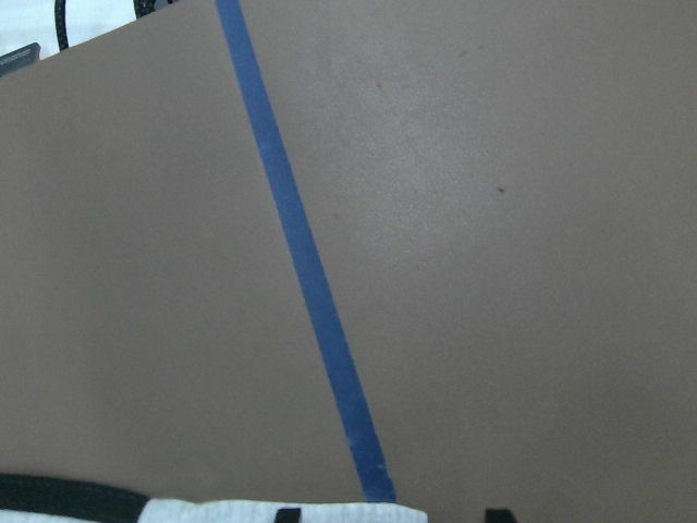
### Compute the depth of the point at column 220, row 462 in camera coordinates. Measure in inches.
Approximately 6.9 in.

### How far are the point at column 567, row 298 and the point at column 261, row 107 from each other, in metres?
Approximately 0.142 m.

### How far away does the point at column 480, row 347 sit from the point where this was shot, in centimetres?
Approximately 17.4 cm.

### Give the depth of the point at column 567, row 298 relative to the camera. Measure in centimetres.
Approximately 17.4 cm.

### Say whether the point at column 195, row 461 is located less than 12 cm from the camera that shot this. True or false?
False.

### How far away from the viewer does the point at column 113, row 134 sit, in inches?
Approximately 8.6 in.

